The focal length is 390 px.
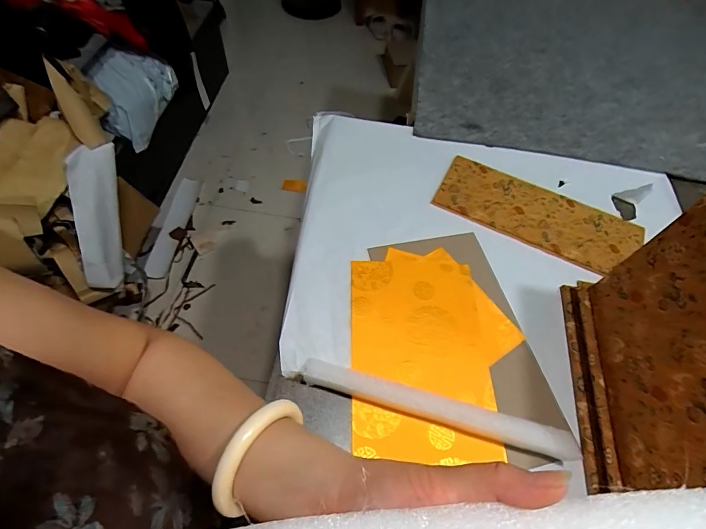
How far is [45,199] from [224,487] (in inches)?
33.16

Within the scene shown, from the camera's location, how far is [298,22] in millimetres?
2037

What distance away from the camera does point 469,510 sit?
17.3 cm

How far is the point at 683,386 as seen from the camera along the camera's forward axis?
30.1 centimetres

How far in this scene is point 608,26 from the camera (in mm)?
801

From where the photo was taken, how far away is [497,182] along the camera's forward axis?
566 mm

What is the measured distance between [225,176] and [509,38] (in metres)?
1.09

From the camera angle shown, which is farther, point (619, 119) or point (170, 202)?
point (170, 202)

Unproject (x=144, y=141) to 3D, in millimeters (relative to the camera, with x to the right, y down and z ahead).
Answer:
(-598, -354, 1108)

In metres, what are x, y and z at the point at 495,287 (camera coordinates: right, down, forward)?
(0.184, 0.030, 0.502)

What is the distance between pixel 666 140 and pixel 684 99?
149 mm

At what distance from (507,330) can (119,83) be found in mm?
1147

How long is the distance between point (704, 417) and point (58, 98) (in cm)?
115.3

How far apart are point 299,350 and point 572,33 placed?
0.85m

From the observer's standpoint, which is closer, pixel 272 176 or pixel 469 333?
pixel 469 333

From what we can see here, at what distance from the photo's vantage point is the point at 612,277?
415mm

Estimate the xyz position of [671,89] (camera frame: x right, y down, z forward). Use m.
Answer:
(0.586, -0.323, 0.712)

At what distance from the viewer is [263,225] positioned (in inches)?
54.68

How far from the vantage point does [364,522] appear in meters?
0.17

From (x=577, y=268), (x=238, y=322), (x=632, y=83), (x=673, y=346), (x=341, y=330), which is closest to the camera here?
(x=673, y=346)

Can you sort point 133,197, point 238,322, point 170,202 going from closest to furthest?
point 133,197 → point 238,322 → point 170,202

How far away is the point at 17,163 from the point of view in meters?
0.82
